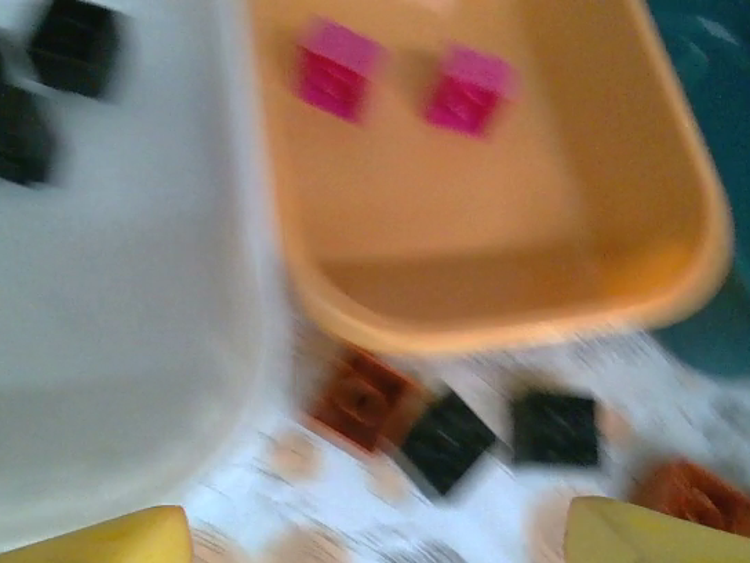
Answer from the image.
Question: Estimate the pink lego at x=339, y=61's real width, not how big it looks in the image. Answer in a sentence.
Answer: Width-wise, the pink lego at x=339, y=61 comes in at 0.031 m.

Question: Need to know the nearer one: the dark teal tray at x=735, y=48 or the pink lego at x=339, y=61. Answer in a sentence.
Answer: Depth-wise, of the dark teal tray at x=735, y=48 and the pink lego at x=339, y=61, the nearer is the pink lego.

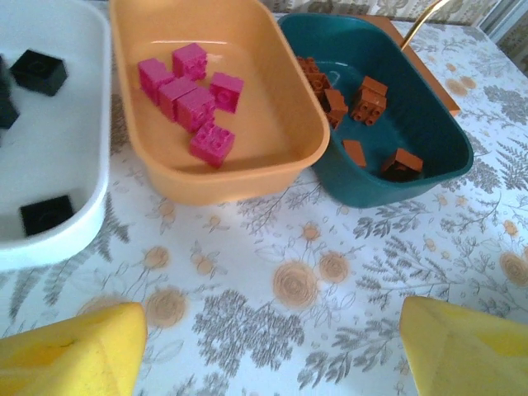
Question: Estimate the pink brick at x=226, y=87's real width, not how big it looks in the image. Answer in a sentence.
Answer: Width-wise, the pink brick at x=226, y=87 comes in at 0.029 m.

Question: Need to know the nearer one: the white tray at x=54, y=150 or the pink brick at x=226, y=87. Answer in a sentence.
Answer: Depth-wise, of the white tray at x=54, y=150 and the pink brick at x=226, y=87, the nearer is the white tray.

